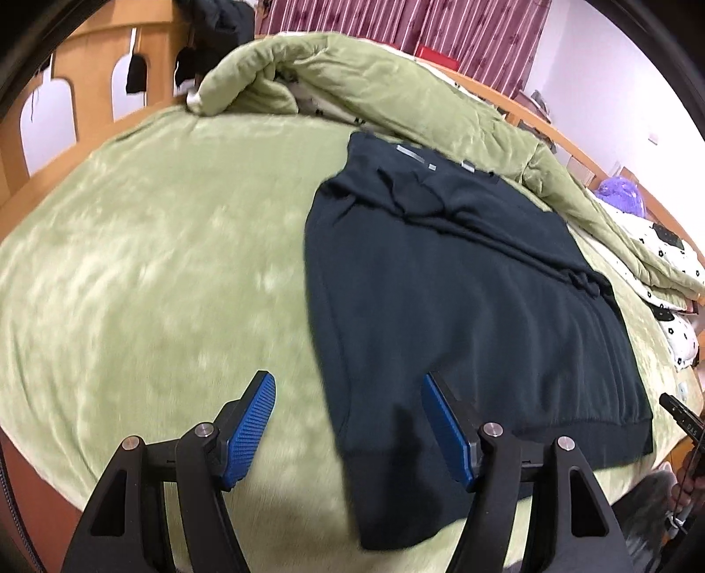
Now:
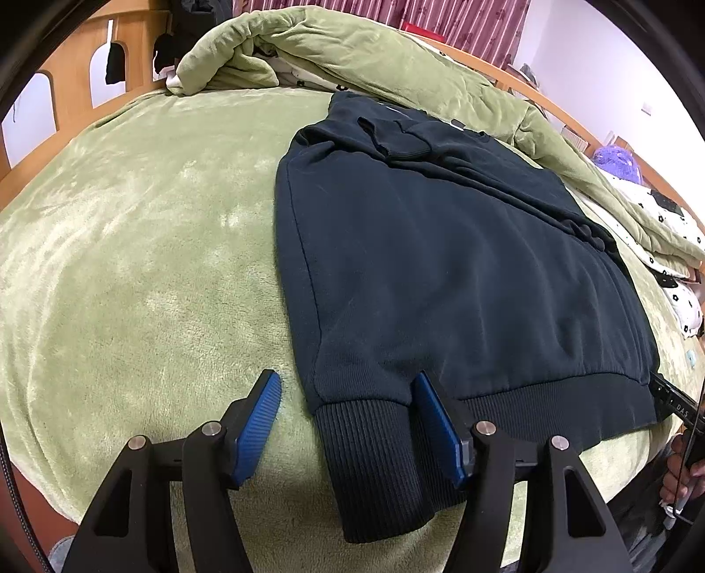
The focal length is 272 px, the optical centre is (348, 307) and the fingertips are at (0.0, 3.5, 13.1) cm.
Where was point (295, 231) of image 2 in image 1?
[326, 300]
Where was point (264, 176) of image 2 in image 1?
[293, 233]
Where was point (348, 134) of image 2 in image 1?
[369, 188]
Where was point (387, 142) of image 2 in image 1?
[404, 196]
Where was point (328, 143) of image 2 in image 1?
[350, 197]
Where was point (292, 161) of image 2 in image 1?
[319, 221]
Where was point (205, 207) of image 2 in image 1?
[241, 266]
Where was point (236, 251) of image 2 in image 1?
[275, 317]
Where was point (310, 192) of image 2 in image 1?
[336, 256]
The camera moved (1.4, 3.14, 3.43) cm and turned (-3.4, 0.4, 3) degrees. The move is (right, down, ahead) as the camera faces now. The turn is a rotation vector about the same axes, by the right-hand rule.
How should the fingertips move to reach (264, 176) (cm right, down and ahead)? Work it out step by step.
In image 1: (293, 233)
Lens distortion: too large to triangulate
Estimated depth: about 20.3 cm
Right of the camera: about -7.1 cm
Down from the camera: about -11.1 cm
Offset = (right, down, depth) - fingertips = (-7.1, -11.1, 20.3) - (0.0, 3.5, 13.1) = (-7.1, -14.6, 7.2) cm
Between the fingers? no
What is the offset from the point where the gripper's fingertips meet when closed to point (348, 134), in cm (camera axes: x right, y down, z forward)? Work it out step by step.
In image 1: (369, 188)
Lens distortion: too large to triangulate
Estimated depth: about 25.1 cm
Right of the camera: about 0.1 cm
Down from the camera: about -18.6 cm
Offset = (right, down, depth) - fingertips = (0.1, -18.6, 25.1) - (0.0, 3.5, 13.1) = (0.1, -22.1, 12.0) cm
Between the fingers? no
